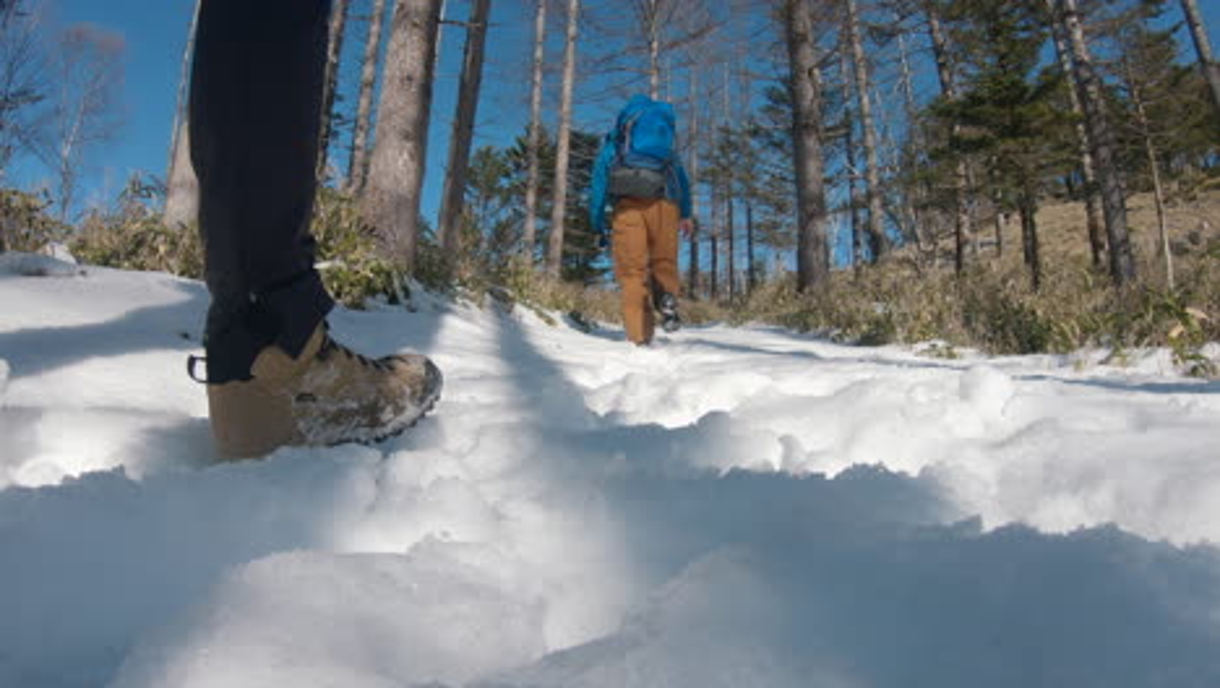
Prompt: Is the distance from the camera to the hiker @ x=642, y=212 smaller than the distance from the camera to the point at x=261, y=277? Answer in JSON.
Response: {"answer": false}

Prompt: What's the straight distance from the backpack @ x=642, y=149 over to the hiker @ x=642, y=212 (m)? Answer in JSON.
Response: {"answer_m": 0.42}

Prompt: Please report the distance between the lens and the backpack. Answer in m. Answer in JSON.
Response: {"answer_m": 4.91}

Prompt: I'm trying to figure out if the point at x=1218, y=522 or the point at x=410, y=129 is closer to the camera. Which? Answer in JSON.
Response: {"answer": "point at x=1218, y=522"}

